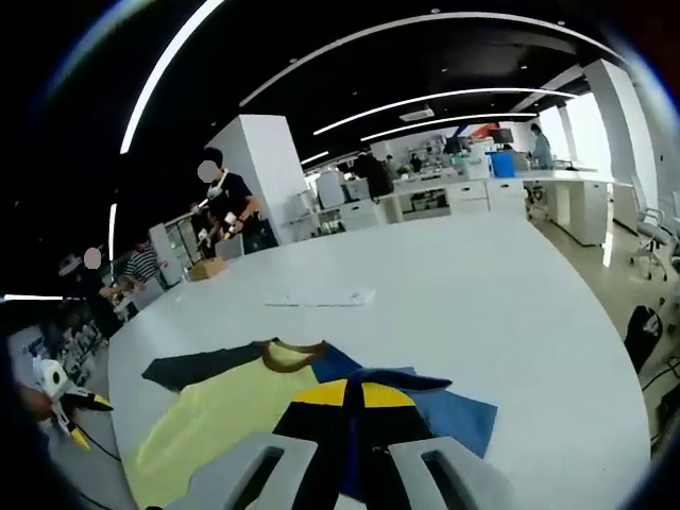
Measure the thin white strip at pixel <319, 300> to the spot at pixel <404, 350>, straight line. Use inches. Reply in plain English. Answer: Just about 10.5 inches.
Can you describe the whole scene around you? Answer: A shirt with pale yellow, blue and dark sections lies on a large white table, just in front of my gripper. Behind it is an open room with a black ceiling, long strip lights, white pillars and desks. Several people are standing around the room, some of them near the far left edge of the table.
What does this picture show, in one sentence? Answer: It shows a gripper over a multicoloured shirt on a white table, with people and desks in a large office-like room behind.
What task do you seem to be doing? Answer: Handling or folding a shirt
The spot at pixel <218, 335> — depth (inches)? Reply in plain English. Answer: Maybe 19.7 inches.
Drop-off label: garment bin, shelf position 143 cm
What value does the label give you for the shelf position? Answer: The label gives a shelf position of 143 cm.
